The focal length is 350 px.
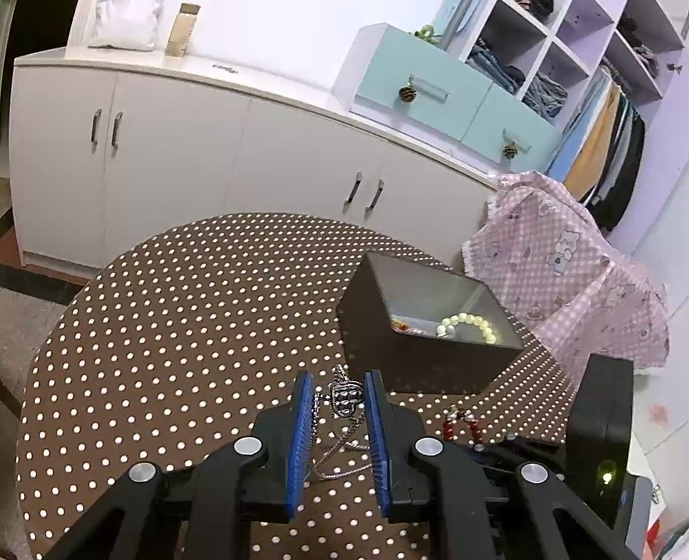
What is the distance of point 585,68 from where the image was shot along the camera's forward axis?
84.6 centimetres

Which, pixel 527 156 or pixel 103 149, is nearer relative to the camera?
pixel 103 149

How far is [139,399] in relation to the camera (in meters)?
0.17

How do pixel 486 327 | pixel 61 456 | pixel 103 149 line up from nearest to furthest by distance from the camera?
pixel 61 456, pixel 486 327, pixel 103 149

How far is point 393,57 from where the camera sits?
805mm

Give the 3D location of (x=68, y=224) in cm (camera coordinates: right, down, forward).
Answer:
(-86.3, -18.8, 83.5)

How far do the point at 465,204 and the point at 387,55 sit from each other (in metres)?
0.51

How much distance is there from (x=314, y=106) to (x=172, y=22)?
70.9 centimetres

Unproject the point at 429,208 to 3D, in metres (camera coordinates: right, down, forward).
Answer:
(0.257, -0.217, 1.017)

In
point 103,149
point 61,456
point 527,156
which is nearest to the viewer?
point 61,456

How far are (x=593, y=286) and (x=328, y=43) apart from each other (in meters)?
1.14

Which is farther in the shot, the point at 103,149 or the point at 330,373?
the point at 103,149

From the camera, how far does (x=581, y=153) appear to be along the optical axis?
0.96m

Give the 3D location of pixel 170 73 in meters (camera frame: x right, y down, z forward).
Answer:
(-0.420, -0.511, 0.666)

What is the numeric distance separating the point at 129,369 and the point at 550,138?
1298mm

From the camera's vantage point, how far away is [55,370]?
0.513ft

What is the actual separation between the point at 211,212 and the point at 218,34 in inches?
27.18

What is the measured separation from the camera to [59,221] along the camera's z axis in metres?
0.82

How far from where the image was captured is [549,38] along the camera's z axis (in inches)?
30.71

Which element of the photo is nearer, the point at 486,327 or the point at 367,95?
the point at 486,327

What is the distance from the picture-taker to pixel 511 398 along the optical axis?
0.32 meters

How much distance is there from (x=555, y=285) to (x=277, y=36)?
1196 millimetres

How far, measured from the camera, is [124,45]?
2.631 ft
